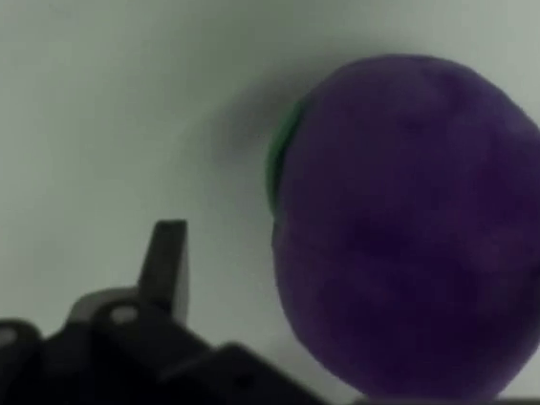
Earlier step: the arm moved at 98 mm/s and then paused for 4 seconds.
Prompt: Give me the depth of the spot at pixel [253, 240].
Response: 0.211 m.

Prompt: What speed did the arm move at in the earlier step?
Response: 98 mm/s

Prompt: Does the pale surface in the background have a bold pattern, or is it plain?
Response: Plain, with soft shadows

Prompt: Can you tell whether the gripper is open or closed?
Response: No, only part of the gripper is in view, so it isn't clear whether it is open or closed.

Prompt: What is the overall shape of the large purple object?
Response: Rounded, like a ball

